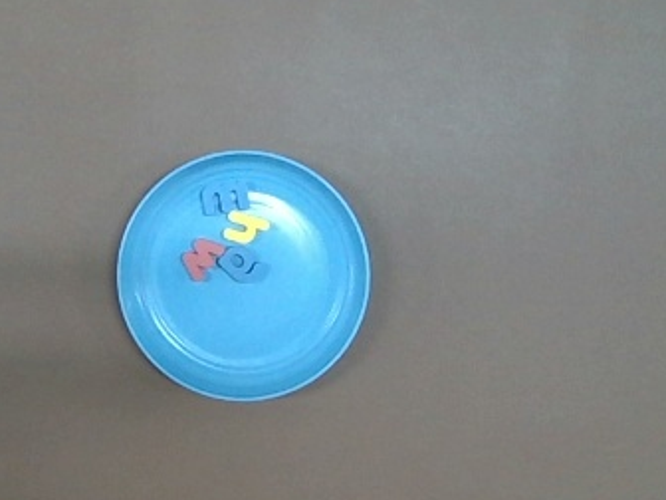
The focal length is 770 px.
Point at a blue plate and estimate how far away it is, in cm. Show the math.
Position in the image: (242, 254)
Edge pixels: (117, 275), (369, 275)
Size in pixels = 369 - 117 = 252 px
True size ≈ 19.7 cm
Distance = focal length * true size / size in pixels = 770 * 19.7 / 252 = 60.2 cm
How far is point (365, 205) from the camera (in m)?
0.613
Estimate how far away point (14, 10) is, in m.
0.602
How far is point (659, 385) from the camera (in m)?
0.624
